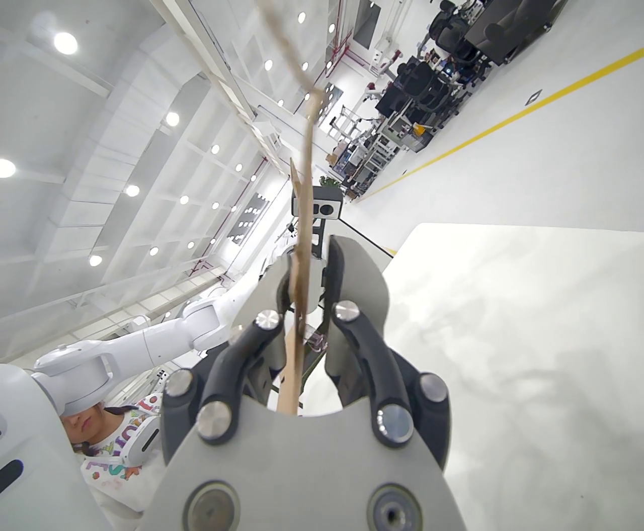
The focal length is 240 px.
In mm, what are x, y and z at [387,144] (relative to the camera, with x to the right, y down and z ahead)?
(1264, -1897, 4382)

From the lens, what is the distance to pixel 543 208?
1.047 m

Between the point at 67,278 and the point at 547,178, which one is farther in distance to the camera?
the point at 67,278

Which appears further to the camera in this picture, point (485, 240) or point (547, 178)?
point (547, 178)

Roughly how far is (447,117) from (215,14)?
3.384 metres

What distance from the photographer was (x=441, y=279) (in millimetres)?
422

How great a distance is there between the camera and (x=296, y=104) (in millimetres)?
6050

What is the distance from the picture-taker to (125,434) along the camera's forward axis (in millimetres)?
698

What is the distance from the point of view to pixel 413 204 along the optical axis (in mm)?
2424

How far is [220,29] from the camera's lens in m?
3.261

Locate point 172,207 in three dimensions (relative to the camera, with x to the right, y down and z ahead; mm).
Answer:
(-3064, -834, 4957)

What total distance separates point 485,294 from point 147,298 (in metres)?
6.949

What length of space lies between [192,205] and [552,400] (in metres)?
6.263

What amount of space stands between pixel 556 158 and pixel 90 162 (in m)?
4.993

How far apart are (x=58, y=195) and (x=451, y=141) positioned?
17.222 ft

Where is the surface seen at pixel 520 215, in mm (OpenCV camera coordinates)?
(1013, -158, 1146)

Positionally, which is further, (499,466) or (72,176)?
(72,176)

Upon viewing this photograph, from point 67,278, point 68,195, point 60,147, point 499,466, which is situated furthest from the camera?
point 67,278

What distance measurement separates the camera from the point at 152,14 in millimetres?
2647

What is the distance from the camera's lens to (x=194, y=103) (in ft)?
13.493

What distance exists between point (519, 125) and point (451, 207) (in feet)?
2.375

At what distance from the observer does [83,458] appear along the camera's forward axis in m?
0.617

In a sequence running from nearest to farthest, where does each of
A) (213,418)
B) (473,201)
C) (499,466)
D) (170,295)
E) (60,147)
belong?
(213,418)
(499,466)
(473,201)
(60,147)
(170,295)
